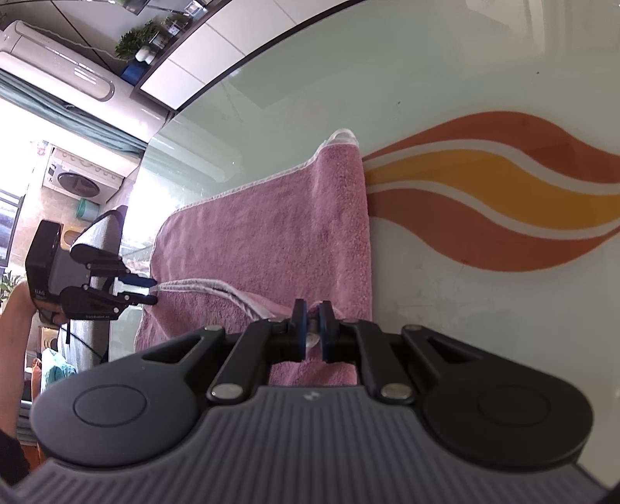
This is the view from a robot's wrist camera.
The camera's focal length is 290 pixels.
the spot at pixel (399, 114) or the spot at pixel (255, 228) nearer to camera
Return JSON. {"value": "spot at pixel (399, 114)"}
the spot at pixel (414, 312) or the spot at pixel (247, 273) nearer to camera
Return JSON. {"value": "spot at pixel (414, 312)"}
the spot at pixel (169, 261) or the spot at pixel (429, 63) nearer to camera
Return JSON. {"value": "spot at pixel (429, 63)"}
